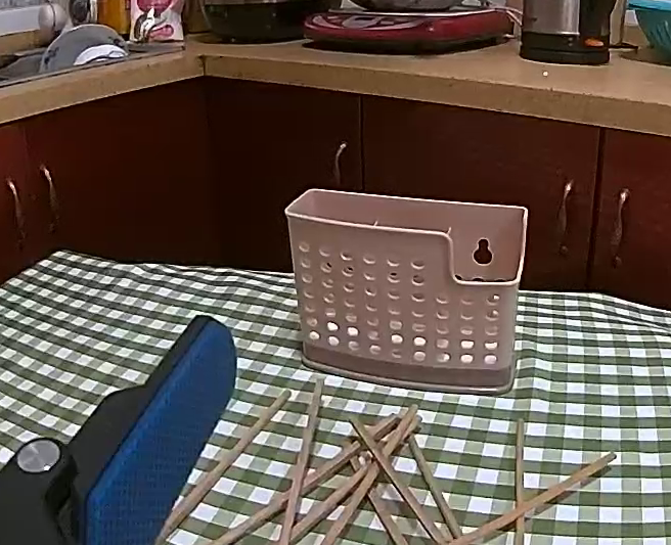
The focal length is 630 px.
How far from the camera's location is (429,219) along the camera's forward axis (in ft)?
1.684

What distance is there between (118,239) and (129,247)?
0.100 feet

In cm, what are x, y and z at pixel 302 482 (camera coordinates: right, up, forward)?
(-2.9, -14.8, 42.8)

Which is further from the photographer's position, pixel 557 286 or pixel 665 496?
pixel 557 286

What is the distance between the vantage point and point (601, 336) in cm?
55.9

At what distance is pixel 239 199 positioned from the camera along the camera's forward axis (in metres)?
1.169

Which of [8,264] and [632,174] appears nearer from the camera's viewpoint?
[632,174]

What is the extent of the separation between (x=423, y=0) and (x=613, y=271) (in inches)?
22.62

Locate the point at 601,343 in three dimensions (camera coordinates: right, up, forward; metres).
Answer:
(0.244, -0.073, 0.551)

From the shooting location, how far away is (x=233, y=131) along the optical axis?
110.8cm

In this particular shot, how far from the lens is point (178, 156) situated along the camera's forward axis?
3.658 ft

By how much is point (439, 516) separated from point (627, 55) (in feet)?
2.912

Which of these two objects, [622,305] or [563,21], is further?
[563,21]

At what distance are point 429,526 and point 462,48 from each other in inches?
33.73

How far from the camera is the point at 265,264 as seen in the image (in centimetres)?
119.3

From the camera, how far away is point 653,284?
0.734 m

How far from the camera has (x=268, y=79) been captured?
0.989 m

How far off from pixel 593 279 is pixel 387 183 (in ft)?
1.099

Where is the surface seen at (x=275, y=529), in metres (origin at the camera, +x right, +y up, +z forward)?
(-0.047, -0.171, 0.396)

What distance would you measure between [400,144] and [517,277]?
1.531ft

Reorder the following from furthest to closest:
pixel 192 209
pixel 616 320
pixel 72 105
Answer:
pixel 192 209 → pixel 72 105 → pixel 616 320

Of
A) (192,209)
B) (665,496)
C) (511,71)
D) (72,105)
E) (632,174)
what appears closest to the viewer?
(665,496)

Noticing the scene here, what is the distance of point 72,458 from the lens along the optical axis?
0.281ft
